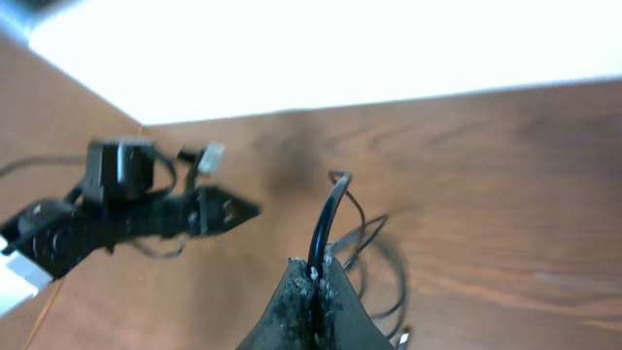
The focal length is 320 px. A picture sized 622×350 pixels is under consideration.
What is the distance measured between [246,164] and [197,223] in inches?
13.19

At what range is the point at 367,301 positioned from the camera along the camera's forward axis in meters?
0.48

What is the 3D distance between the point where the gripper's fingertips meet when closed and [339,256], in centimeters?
45.5

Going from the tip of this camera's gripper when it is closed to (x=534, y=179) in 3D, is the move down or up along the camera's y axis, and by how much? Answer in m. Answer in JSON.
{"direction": "up", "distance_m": 0.026}

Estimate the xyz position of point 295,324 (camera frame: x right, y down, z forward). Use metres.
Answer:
(-0.002, 0.031, 0.064)

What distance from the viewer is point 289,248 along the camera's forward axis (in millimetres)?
587

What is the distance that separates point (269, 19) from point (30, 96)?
718 mm

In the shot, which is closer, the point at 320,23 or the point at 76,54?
the point at 320,23

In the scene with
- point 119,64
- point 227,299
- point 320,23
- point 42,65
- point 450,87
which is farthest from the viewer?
point 42,65

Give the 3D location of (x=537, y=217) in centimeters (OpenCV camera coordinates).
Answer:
(31.8, 6.1, 43.2)

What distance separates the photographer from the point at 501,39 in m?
0.45

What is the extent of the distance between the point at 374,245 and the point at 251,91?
1.439ft

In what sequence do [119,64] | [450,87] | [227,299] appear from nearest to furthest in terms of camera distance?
[450,87], [227,299], [119,64]

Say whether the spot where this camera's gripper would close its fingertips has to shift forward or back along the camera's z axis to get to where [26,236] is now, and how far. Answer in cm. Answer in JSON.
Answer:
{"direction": "forward", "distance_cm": 19.4}

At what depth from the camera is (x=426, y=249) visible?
479mm

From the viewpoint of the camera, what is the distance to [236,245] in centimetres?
64.7

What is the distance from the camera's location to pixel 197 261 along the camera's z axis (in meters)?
0.67

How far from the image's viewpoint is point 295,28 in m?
0.53

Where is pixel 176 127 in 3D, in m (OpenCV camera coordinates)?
(-0.397, -0.138, 0.950)

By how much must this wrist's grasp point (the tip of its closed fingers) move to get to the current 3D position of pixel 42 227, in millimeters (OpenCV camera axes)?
(-252, 17, 202)

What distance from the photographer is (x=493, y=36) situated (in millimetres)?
449

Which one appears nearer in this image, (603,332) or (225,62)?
(603,332)

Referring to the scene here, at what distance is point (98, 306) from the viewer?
2.465 ft

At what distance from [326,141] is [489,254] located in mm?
361

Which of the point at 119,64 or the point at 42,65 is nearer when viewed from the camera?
the point at 119,64

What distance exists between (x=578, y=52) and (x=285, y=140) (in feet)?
1.72

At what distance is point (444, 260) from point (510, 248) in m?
0.09
